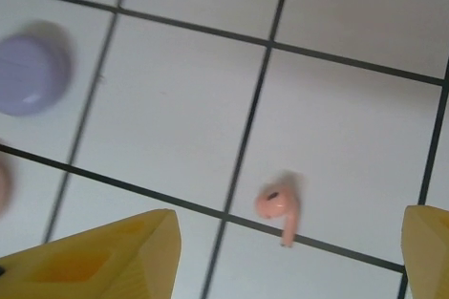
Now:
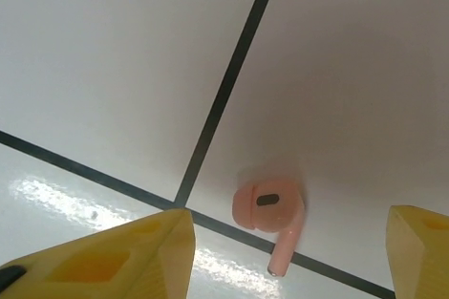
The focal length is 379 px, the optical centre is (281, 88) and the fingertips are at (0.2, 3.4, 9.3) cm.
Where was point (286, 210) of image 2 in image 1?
[282, 200]
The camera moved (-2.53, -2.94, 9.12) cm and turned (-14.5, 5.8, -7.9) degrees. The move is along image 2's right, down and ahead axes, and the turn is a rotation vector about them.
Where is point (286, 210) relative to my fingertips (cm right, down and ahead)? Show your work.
Same point in image 1: (282, 200)
Lens distortion: small
Without the rotation = (282, 200) rotated by (14.5, -5.8, 7.9) degrees = (236, 98)
Parallax in y = 98 - 210 = -112 px
Pixels from centre = 98 - 88 = 10 px
Depth = (focal length · move down - pixels from centre · move ahead) / parallax = (379 · (-2.94) - 10 · 9.12) / (-112) = (-1114.26 - 91.2) / (-112) = -1205.46 / (-112) = 10.8 cm
Right of the camera = (x - centre x) · depth / focal length = (286 - 281) · 10.8 / 379 = 0.1 cm
Down from the camera = (y - centre y) · depth / focal length = (210 - 88) · 10.8 / 379 = 3.5 cm
Offset = (right, down, depth) - fingertips = (0.1, 3.5, 10.8) - (0.2, 3.4, 9.3) = (-0.1, 0.1, 1.5) cm
Between the fingers? maybe
